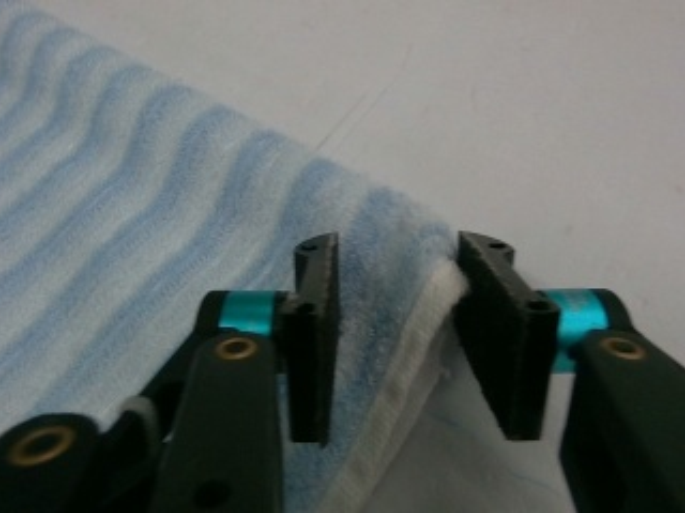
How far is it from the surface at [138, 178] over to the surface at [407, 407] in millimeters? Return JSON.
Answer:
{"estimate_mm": 92}
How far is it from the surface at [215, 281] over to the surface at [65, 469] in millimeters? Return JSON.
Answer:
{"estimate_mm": 55}
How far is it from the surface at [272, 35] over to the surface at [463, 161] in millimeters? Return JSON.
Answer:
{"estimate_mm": 88}
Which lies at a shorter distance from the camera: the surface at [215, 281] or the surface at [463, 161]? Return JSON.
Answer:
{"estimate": "surface at [215, 281]"}
